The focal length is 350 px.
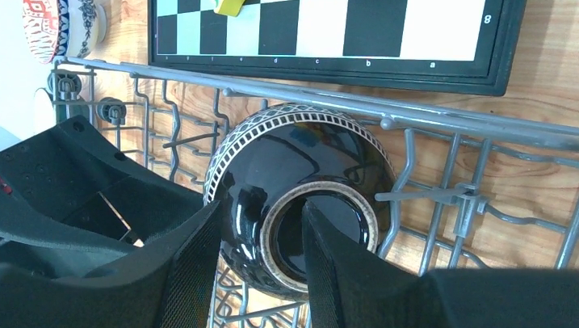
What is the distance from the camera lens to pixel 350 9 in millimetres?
200

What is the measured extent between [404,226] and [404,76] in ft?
0.30

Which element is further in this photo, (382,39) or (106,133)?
(106,133)

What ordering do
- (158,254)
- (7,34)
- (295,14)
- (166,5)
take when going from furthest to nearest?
(7,34)
(166,5)
(295,14)
(158,254)

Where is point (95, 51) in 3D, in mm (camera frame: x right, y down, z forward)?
(-273, -158, 474)

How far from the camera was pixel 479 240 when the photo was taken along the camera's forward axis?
190 mm

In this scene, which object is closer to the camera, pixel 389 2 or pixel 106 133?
pixel 389 2

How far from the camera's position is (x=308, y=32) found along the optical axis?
22.1cm

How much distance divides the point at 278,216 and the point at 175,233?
0.06m

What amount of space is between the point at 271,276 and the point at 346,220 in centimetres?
4.1

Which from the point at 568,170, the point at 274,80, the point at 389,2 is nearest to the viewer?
the point at 568,170

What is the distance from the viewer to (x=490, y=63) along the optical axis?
16.0 centimetres

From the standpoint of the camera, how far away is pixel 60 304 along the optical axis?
41mm

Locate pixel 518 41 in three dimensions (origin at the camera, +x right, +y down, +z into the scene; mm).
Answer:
(99, -53, 154)

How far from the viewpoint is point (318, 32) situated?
216 mm

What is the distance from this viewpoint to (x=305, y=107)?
17.7 cm

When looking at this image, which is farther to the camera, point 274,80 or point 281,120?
point 274,80

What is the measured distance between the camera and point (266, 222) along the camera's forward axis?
0.15 metres

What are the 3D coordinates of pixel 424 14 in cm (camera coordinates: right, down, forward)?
(6.7, -7.5, 17.6)

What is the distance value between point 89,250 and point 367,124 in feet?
0.56

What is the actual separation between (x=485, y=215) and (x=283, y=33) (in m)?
0.17

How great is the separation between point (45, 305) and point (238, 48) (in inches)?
9.77

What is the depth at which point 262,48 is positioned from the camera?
248 millimetres
